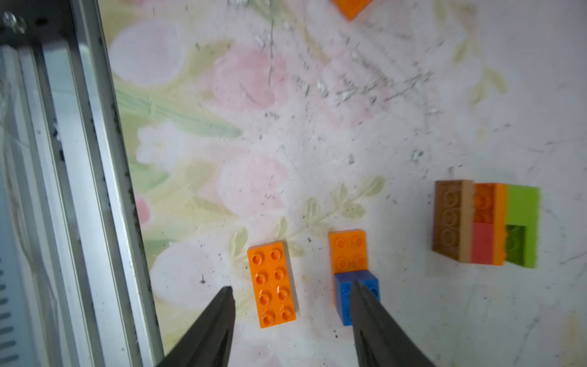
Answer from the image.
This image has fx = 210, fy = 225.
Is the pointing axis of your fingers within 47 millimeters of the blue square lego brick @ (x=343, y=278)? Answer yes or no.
no
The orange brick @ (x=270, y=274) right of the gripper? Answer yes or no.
no
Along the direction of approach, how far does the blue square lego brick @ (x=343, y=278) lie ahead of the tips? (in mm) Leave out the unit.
57
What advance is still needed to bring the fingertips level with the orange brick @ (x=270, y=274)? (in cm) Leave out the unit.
6.4
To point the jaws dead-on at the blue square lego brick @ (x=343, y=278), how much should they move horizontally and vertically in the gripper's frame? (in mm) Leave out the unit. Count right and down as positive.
(43, 58)
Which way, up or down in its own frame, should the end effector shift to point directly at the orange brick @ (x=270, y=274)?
down
